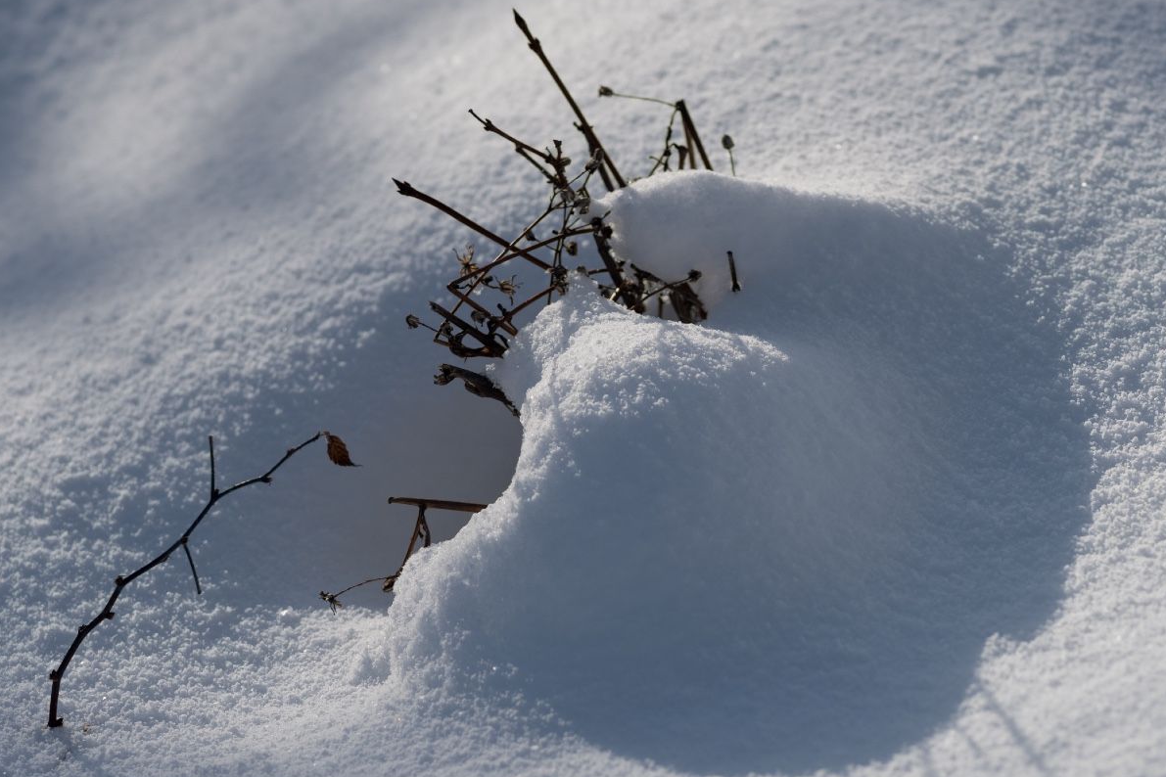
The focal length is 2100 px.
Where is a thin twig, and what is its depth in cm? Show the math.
Pixel: (163, 557)
Opposite edges: (45, 725), (319, 428)
Size in the image = √((319 − 45)² + (725 − 428)²) = 404 px
True size ≈ 15.8 cm
Distance from the camera = focal length × true size ÷ size in the image = 2100 × 15.8 ÷ 404 = 82.1 cm
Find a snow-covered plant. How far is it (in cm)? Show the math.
Pixel: (556, 238)
Opposite edges: (435, 379), (689, 109)
Size in the image = √((689 − 435)² + (379 − 109)²) = 371 px
True size ≈ 15.2 cm
Distance from the camera = focal length × true size ÷ size in the image = 2100 × 15.2 ÷ 371 = 86.0 cm
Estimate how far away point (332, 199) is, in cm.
98.3
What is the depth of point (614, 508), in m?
0.76
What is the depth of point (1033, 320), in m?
0.83
